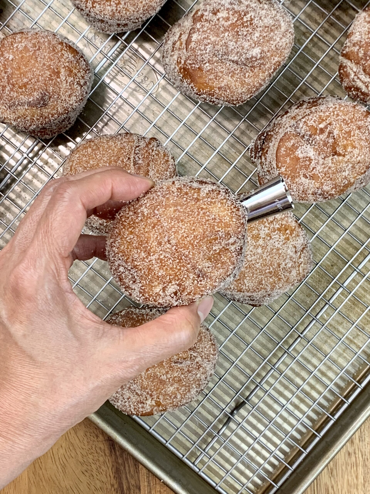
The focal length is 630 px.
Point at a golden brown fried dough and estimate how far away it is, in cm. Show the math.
Position in the image: (177, 242)
Opposite edges: (113, 276), (242, 207)
Size in pixels = √((242 − 113)² + (276 − 207)²) = 146 px
Real size ≈ 8.6 cm
Distance = focal length × real size ÷ size in pixels = 630 × 8.6 ÷ 146 = 37.1 cm
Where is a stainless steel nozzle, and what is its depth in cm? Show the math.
Position in the image: (268, 200)
Opposite edges: (246, 210), (288, 190)
Size in pixels = √((288 − 246)² + (210 − 190)²) = 47 px
Real size ≈ 2.8 cm
Distance = focal length × real size ÷ size in pixels = 630 × 2.8 ÷ 47 = 37.5 cm
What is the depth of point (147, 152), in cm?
46.8
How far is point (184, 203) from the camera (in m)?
0.360
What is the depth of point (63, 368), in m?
0.340
